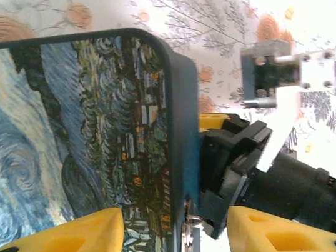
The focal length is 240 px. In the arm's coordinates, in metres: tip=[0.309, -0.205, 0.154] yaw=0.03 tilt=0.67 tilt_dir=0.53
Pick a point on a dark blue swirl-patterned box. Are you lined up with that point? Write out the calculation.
Dark blue swirl-patterned box: pixel (94, 121)
Going straight down, the gripper lands at: (157, 205)
Gap right in the picture ~ -0.019 m
Gap up in the picture ~ 0.036 m
Picture right, in the arm's axes = (cos(yaw), sin(yaw)) = (cos(0.03), sin(0.03)) = (1.000, 0.030)
Picture up, in the arm's axes = (-sin(yaw), cos(yaw)) = (-0.030, 1.000)
Move = gap right * picture right + gap up * picture up = -0.019 * (1.000, 0.030) + 0.036 * (-0.030, 1.000) = (-0.020, 0.035) m
New position = tip + move = (0.309, -0.205) + (-0.020, 0.035) = (0.289, -0.170) m
Length of the move = sqrt((-0.020)**2 + 0.035**2) = 0.040 m
Lined up (within 0.02 m)? 0.040 >= 0.02, so no
